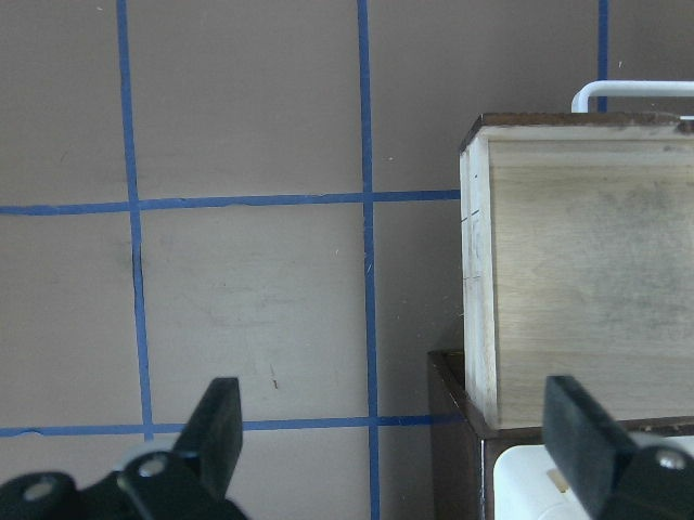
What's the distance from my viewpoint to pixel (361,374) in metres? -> 0.53
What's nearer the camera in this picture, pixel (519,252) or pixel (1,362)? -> pixel (519,252)
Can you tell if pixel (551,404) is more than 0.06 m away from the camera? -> yep
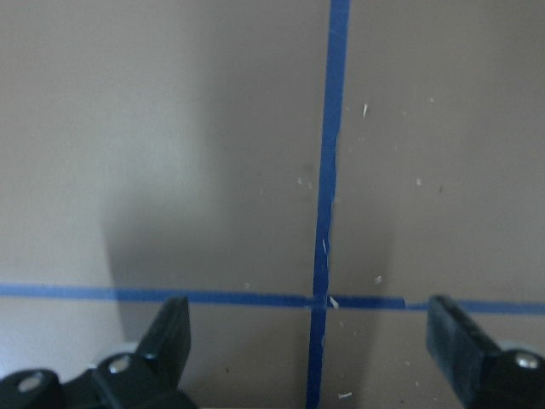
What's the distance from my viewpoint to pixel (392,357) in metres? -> 0.27
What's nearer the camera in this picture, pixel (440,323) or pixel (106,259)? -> pixel (440,323)
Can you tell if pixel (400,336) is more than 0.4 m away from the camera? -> nope
